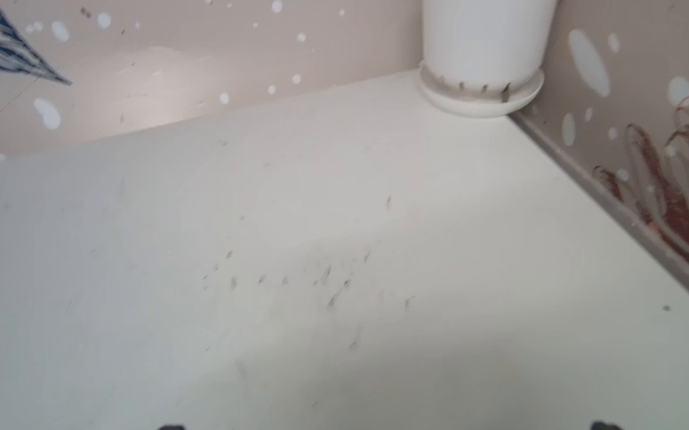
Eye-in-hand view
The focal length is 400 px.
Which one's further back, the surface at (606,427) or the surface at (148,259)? the surface at (148,259)
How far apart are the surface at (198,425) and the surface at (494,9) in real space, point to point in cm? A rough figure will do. 33 centimeters
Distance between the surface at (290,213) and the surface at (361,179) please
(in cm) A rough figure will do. 6 centimeters
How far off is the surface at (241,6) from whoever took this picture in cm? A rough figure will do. 41 centimeters
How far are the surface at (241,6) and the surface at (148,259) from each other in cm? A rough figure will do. 25 centimeters
